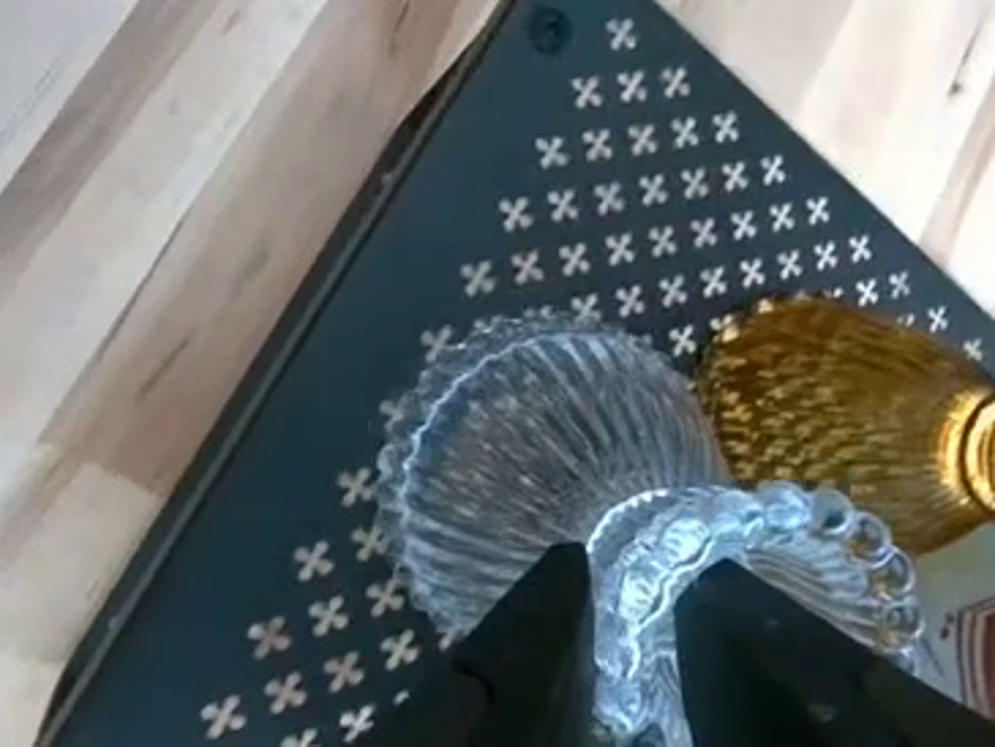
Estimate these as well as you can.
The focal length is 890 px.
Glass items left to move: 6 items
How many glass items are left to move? There are 6 items left to move.
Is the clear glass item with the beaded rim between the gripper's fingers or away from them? Between the fingers
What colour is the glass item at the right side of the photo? It is amber.
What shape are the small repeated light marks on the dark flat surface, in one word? Crosses
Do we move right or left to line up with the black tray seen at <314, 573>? left
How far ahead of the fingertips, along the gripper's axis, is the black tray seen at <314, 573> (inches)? around 2.0 in
